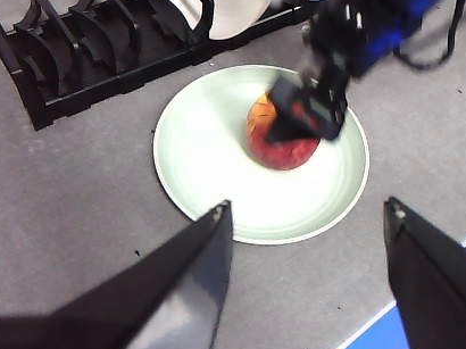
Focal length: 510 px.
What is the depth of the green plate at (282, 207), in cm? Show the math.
Physical span ≈ 19.9 cm
Edges: (172, 99), (345, 214)
Apparent span = √((345 − 172)² + (214 − 99)²) = 208 px
Depth = focal length × physical span / apparent span = 510 × 19.9 / 208 = 48.8 cm
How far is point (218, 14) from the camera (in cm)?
56.2
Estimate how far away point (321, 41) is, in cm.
38.8
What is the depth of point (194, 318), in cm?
10.0
